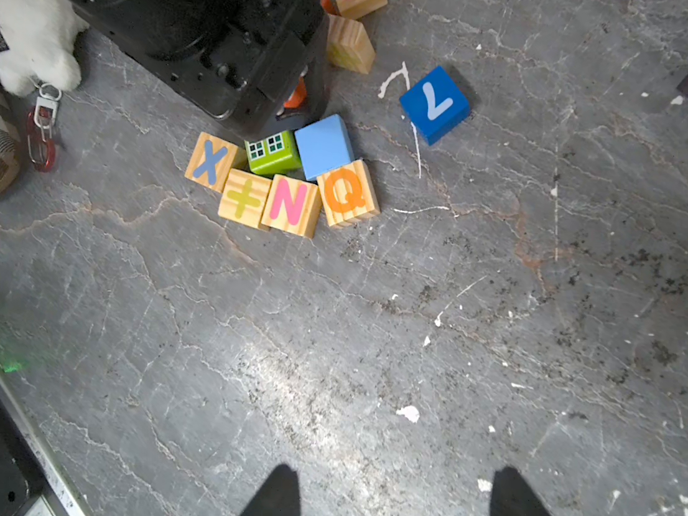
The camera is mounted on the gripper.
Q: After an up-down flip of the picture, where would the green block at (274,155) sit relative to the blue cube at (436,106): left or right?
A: left
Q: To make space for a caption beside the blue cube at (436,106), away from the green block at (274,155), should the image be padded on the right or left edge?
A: right
